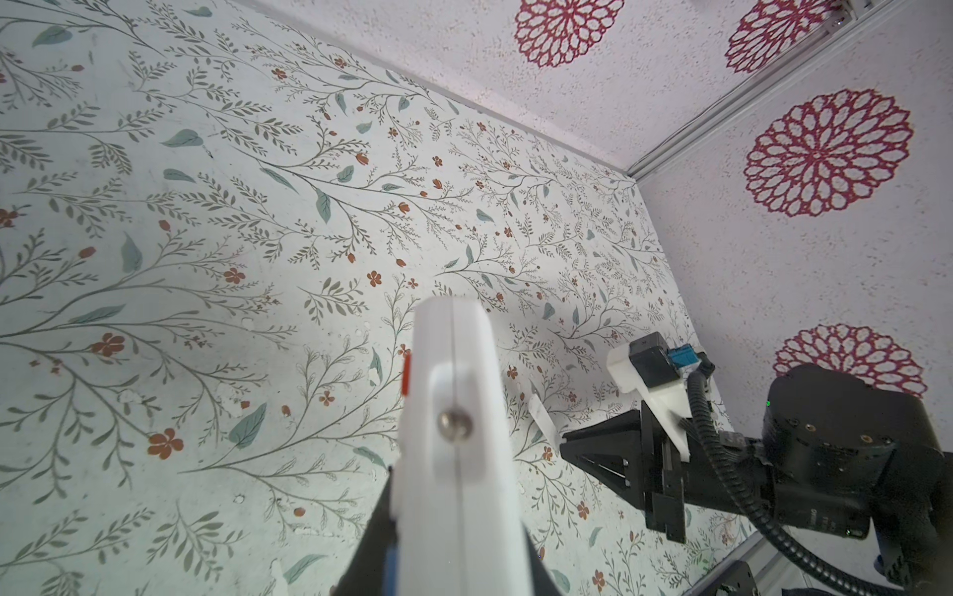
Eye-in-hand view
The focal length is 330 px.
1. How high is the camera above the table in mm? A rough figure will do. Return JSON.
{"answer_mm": 313}
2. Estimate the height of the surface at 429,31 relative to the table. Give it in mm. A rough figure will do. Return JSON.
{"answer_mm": 43}
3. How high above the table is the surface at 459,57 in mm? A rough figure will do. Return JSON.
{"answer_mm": 31}
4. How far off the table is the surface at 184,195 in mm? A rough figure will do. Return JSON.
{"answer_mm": 0}
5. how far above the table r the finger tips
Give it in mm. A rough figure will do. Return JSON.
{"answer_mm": 220}
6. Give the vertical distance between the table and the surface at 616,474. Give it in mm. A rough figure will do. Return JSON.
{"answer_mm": 87}
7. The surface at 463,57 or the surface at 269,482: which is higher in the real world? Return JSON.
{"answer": "surface at 463,57"}
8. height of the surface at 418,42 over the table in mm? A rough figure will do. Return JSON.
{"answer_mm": 23}
